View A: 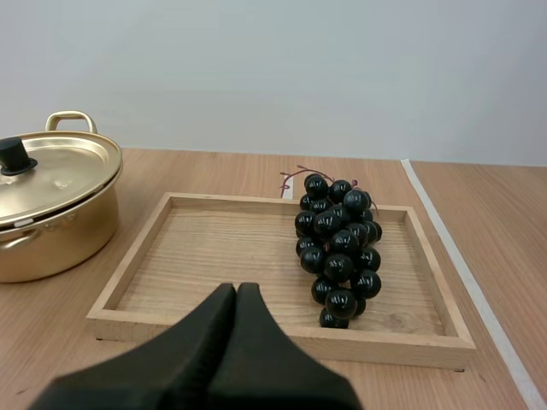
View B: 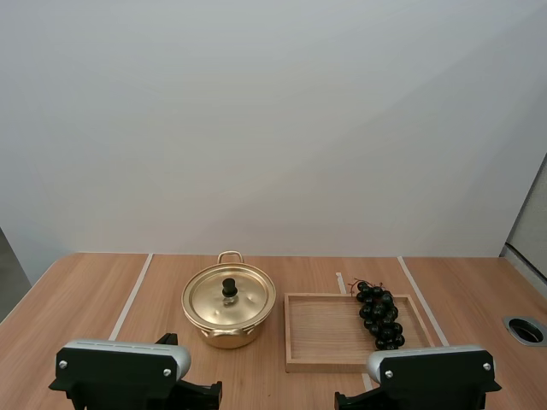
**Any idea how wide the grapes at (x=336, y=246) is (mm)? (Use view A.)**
I'd put it at 21 mm.

